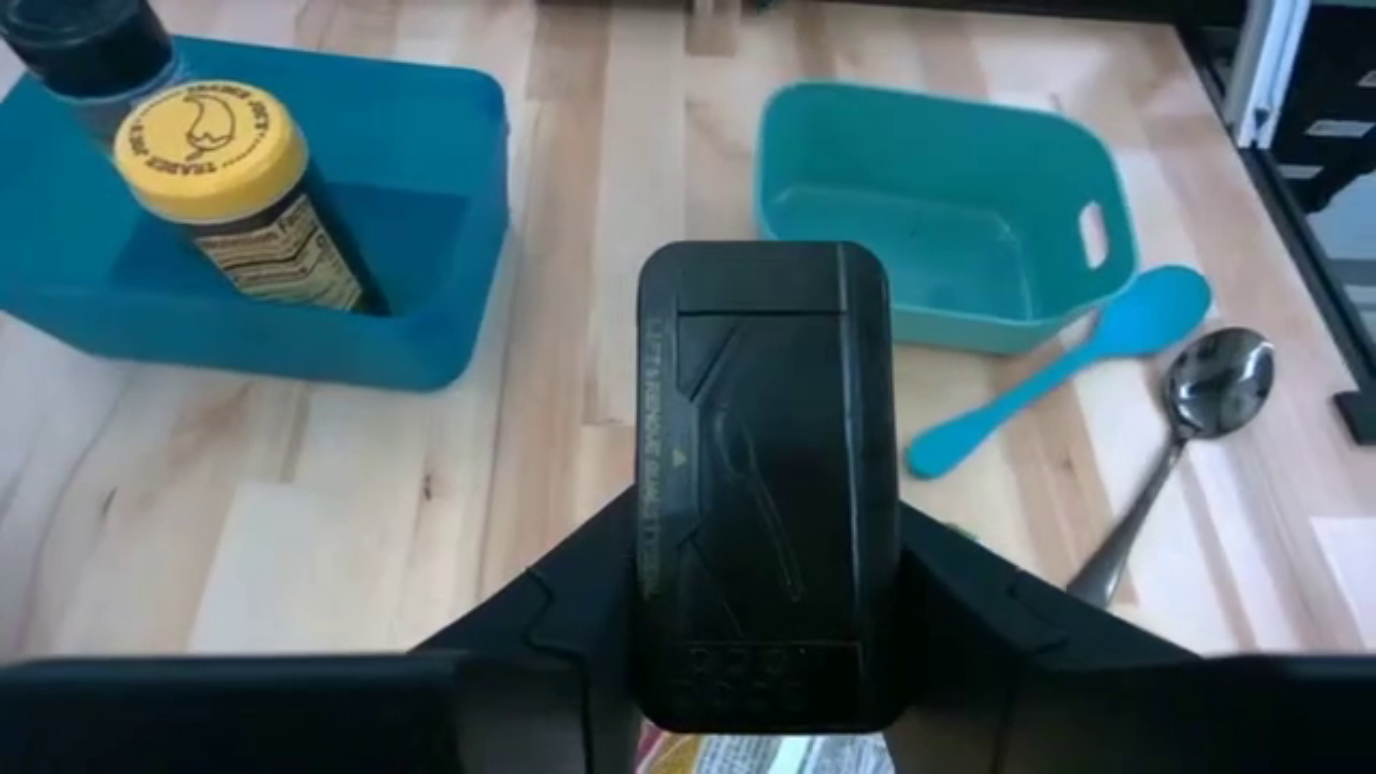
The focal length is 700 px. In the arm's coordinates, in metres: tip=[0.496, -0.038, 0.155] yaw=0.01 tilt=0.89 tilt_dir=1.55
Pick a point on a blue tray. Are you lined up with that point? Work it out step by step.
Blue tray: at (74, 248)
Going straight down, the gripper lands at: (756, 515)
Offset right in the picture ≈ -0.264 m
Offset up in the picture ≈ 0.161 m
Picture right, in the arm's axes = (cos(yaw), sin(yaw)) = (cos(0.01), sin(0.01)) = (1.000, 0.010)
Picture up, in the arm's axes = (-sin(yaw), cos(yaw)) = (-0.010, 1.000)
Move = offset right · picture right + offset up · picture up = -0.264 · (1.000, 0.010) + 0.161 · (-0.010, 1.000) = (-0.266, 0.158) m
New position = tip + move = (0.496, -0.038) + (-0.266, 0.158) = (0.230, 0.120) m
Length of the move = √((-0.266)² + 0.158²) = 0.309 m
Lined up (within 0.02 m)? 0.309 ≥ 0.02, so no
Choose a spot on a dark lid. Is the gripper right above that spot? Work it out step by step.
Dark lid: at (93, 44)
Going straight down, the gripper lands at: (756, 515)
Offset right in the picture ≈ -0.206 m
Offset up in the picture ≈ 0.176 m
Picture right, in the arm's axes = (cos(yaw), sin(yaw)) = (cos(0.01), sin(0.01)) = (1.000, 0.010)
Picture up, in the arm's axes = (-sin(yaw), cos(yaw)) = (-0.010, 1.000)
Move = offset right · picture right + offset up · picture up = -0.206 · (1.000, 0.010) + 0.176 · (-0.010, 1.000) = (-0.208, 0.174) m
New position = tip + move = (0.496, -0.038) + (-0.208, 0.174) = (0.288, 0.136) m
Length of the move = √((-0.208)² + 0.174²) = 0.271 m
Lined up (within 0.02 m)? 0.271 ≥ 0.02, so no
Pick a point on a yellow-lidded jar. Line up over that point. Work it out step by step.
Yellow-lidded jar: at (211, 158)
Going straight down, the gripper lands at: (756, 515)
Offset right in the picture ≈ -0.148 m
Offset up in the picture ≈ 0.121 m
Picture right, in the arm's axes = (cos(yaw), sin(yaw)) = (cos(0.01), sin(0.01)) = (1.000, 0.010)
Picture up, in the arm's axes = (-sin(yaw), cos(yaw)) = (-0.010, 1.000)
Move = offset right · picture right + offset up · picture up = -0.148 · (1.000, 0.010) + 0.121 · (-0.010, 1.000) = (-0.149, 0.120) m
New position = tip + move = (0.496, -0.038) + (-0.149, 0.120) = (0.347, 0.082) m
Length of the move = √((-0.149)² + 0.120²) = 0.191 m
Lined up to begin with (within 0.02 m)? 0.191 ≥ 0.02, so no
